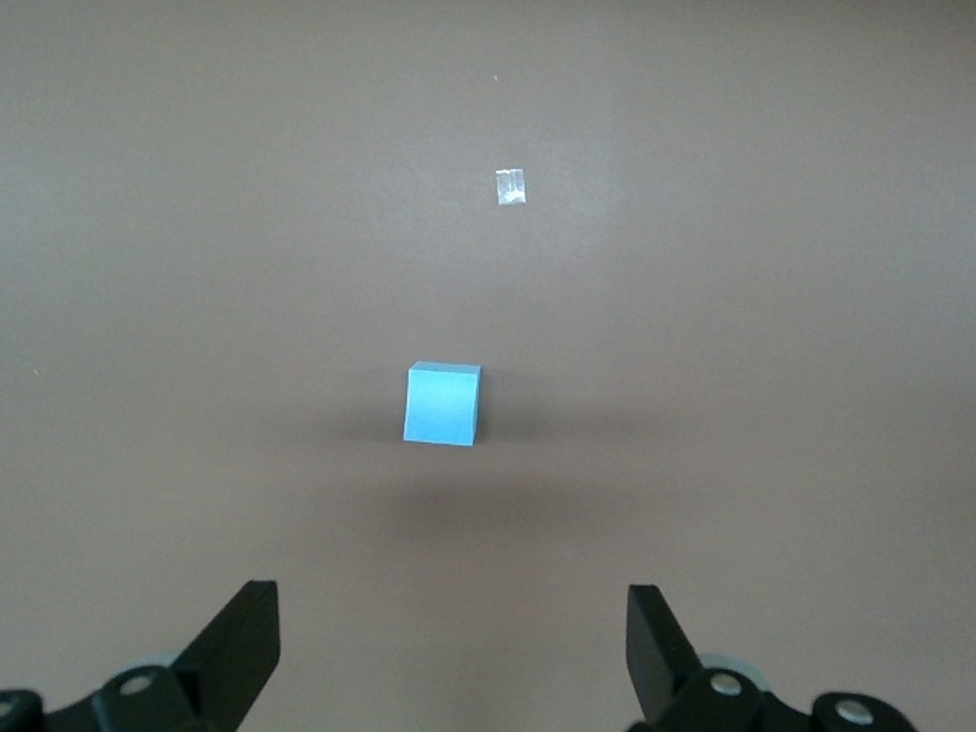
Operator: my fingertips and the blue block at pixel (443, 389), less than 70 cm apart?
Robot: Yes
